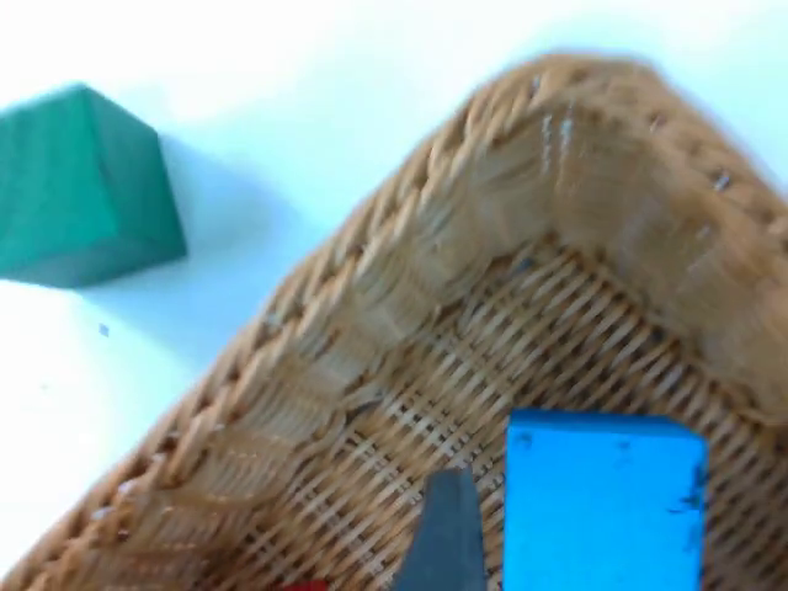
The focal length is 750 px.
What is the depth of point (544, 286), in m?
0.247
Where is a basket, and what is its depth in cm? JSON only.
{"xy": [575, 249], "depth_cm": 24.5}
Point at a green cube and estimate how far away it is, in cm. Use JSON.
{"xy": [89, 214], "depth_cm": 23.0}
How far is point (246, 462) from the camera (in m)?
0.234
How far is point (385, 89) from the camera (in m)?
0.269
